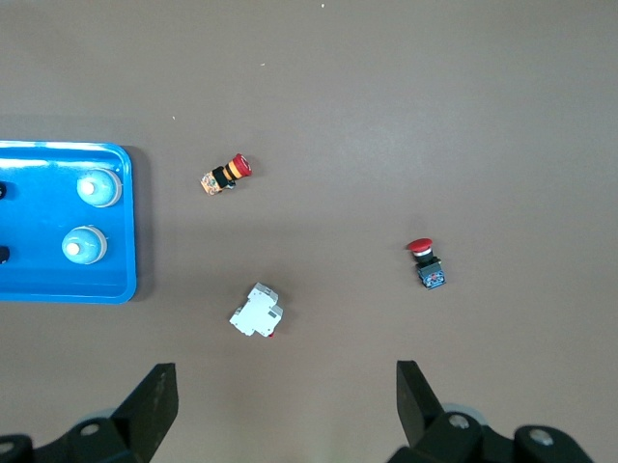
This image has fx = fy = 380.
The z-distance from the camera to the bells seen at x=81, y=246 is 59.6 centimetres.
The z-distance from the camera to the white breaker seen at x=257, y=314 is 61.4 centimetres.
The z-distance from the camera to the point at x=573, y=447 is 9.3 centimetres.
